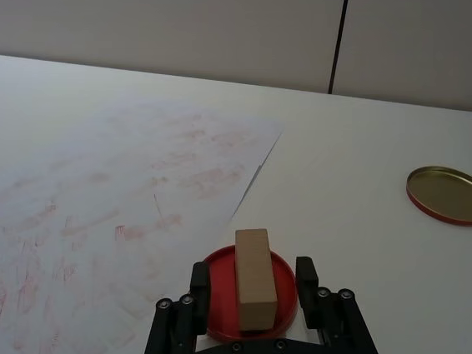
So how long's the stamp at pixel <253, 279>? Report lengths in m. Maybe 0.050 meters.
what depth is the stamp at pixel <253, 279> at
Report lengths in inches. It's 6.0 inches away.
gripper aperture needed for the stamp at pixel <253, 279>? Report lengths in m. 0.018 meters wide.
